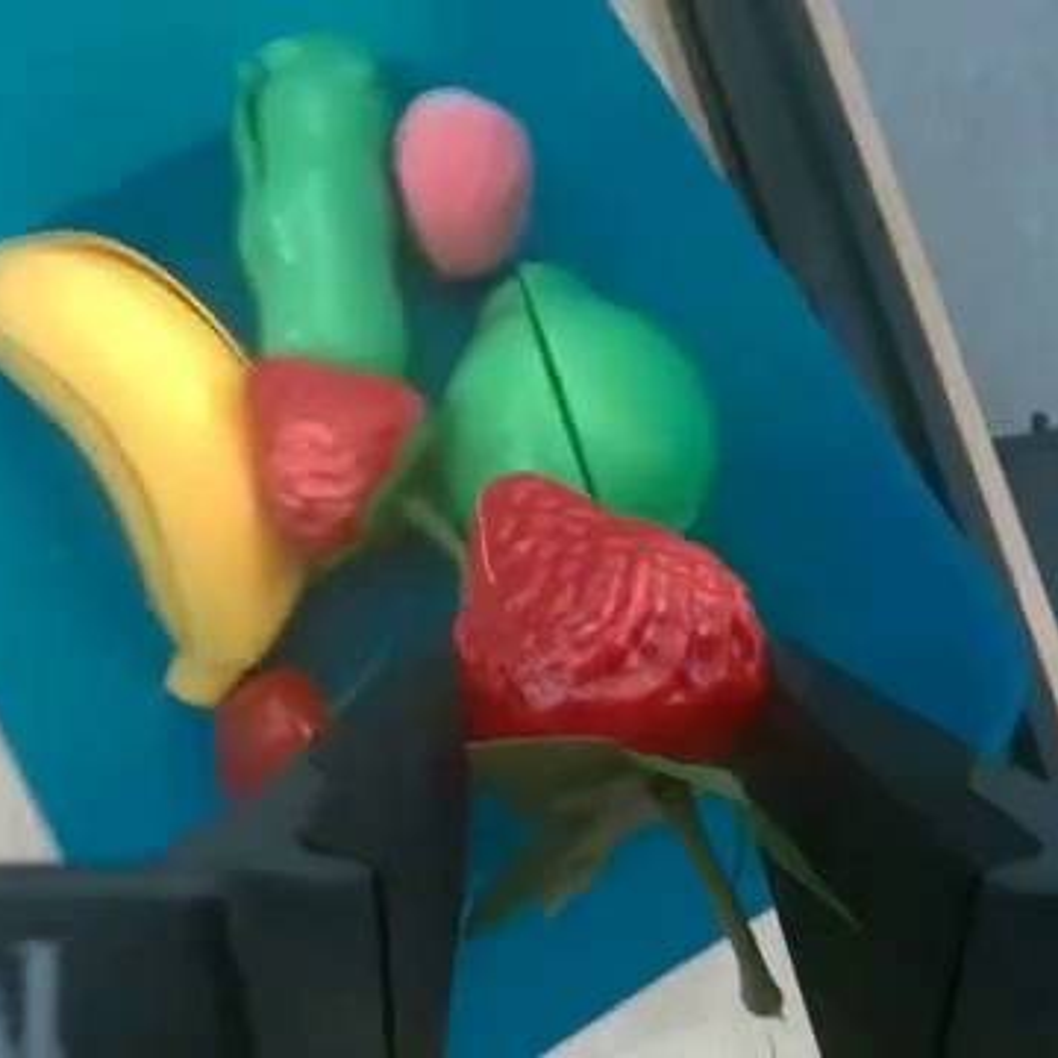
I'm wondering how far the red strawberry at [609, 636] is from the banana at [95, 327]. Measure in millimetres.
114 millimetres.
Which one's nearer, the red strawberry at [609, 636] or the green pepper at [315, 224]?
The red strawberry.
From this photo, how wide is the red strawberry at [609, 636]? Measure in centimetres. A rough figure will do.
3 centimetres.
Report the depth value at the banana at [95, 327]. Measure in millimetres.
160 millimetres.
